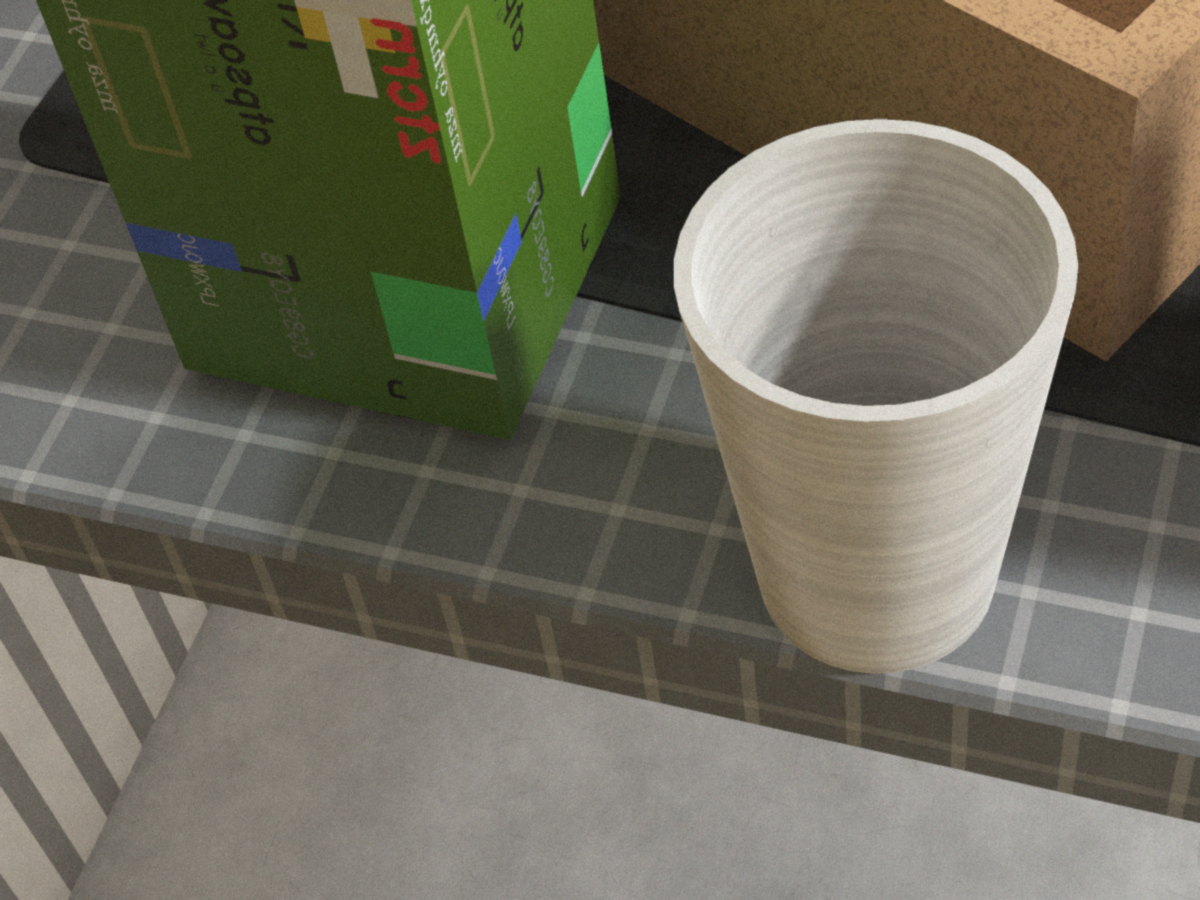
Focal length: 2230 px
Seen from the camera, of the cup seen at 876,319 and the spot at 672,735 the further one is the spot at 672,735.
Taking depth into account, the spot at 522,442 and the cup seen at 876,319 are nine centimetres apart.
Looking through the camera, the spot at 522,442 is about forty-six centimetres away.
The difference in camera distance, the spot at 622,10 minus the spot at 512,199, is seven centimetres.
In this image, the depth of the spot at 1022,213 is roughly thirty-seven centimetres.
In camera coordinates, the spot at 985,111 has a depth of forty-three centimetres.
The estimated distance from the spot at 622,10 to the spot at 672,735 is eighty-eight centimetres.
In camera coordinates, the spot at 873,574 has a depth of thirty-nine centimetres.
